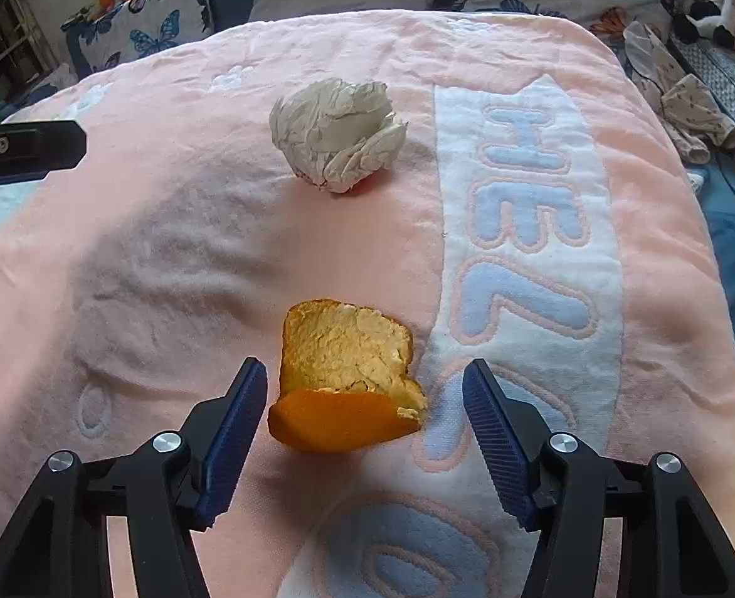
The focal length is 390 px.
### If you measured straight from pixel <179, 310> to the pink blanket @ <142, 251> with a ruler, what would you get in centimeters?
roughly 5.2 centimetres

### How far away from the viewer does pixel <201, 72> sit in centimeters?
roughly 29.3 centimetres

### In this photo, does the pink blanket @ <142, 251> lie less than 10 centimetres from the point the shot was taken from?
nope

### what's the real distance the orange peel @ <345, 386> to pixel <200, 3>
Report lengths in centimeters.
roughly 124.8 centimetres

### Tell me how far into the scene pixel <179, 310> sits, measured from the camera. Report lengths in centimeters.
roughly 15.7 centimetres

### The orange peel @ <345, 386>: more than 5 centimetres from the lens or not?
yep

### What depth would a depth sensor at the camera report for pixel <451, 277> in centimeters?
roughly 14.9 centimetres

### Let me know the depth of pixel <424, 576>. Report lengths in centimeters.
roughly 9.7 centimetres

